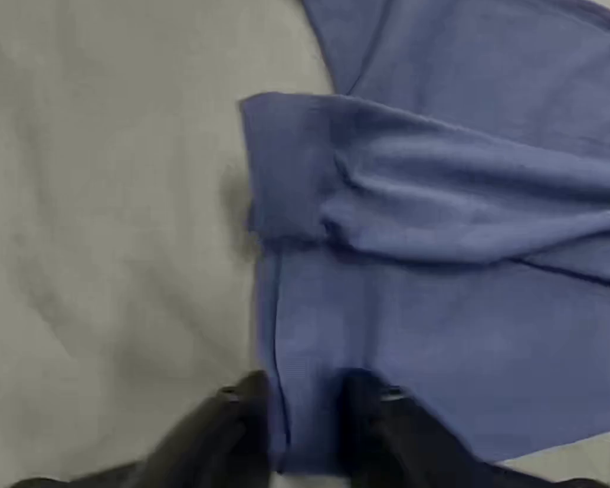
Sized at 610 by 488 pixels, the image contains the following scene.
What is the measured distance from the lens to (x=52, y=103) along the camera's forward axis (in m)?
0.141

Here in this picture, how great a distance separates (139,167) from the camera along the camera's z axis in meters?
0.133

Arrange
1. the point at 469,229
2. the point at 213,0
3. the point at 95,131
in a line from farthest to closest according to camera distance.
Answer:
the point at 213,0
the point at 95,131
the point at 469,229

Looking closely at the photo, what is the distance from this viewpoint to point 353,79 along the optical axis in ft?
0.481

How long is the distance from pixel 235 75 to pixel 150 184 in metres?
0.066

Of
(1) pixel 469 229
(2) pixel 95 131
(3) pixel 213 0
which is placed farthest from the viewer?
(3) pixel 213 0

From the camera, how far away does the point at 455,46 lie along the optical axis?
149 mm

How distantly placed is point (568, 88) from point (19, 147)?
294 millimetres

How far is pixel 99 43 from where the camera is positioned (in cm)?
15.3

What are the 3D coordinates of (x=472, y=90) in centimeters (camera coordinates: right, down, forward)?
(8.4, -7.6, 14.3)

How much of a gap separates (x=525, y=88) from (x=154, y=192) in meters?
0.176

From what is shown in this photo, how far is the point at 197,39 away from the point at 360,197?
12.6cm

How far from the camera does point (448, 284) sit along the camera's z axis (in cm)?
12.3

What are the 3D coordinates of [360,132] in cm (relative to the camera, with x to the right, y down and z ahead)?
(2.1, -4.1, 11.9)

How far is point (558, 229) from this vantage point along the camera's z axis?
0.115m

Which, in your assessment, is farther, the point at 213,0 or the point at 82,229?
the point at 213,0

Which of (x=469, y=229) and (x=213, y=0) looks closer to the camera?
(x=469, y=229)

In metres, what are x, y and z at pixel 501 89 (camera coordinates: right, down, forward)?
(0.093, -0.072, 0.130)

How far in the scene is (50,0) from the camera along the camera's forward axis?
173 millimetres

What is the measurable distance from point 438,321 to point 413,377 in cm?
2.3

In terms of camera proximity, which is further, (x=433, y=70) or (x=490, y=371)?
(x=433, y=70)

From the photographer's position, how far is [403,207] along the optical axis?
4.57 inches

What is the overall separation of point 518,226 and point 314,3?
0.159m
